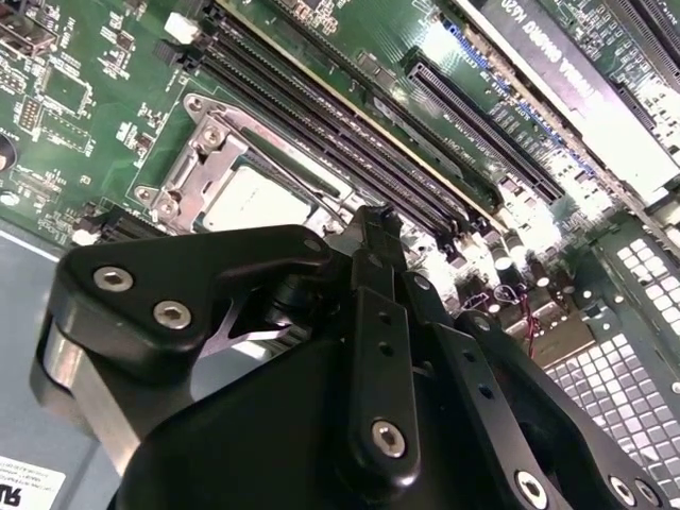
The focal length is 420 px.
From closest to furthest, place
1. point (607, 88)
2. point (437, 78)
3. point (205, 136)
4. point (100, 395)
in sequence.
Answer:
point (100, 395) < point (607, 88) < point (437, 78) < point (205, 136)

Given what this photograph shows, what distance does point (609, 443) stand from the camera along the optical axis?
3.41 inches

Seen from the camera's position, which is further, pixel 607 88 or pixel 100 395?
pixel 607 88

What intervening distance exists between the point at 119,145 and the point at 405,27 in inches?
5.17

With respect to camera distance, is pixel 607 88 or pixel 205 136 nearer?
pixel 607 88

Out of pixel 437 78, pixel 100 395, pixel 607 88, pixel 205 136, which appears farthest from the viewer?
pixel 205 136

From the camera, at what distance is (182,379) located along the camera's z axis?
0.247ft

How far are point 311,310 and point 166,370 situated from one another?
0.047 metres

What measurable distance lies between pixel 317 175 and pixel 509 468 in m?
0.148

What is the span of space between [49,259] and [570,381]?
274mm

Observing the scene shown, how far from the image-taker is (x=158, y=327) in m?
0.070

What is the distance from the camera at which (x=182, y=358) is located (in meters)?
0.071

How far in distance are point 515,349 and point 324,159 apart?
0.113 m

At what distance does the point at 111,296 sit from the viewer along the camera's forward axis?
0.233ft

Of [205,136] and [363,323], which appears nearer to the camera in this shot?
[363,323]

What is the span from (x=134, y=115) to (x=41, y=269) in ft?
0.332

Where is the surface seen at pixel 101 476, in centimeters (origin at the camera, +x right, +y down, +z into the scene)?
(-10.1, 9.6, 17.8)

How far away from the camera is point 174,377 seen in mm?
74

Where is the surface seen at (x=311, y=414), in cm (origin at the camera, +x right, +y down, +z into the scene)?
(-0.5, 2.8, 7.1)

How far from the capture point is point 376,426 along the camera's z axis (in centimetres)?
6.5

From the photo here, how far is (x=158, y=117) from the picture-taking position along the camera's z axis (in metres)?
0.178

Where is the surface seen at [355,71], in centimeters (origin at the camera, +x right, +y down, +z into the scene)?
(0.7, -6.9, 16.2)

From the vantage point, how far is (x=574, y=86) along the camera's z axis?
9.7cm
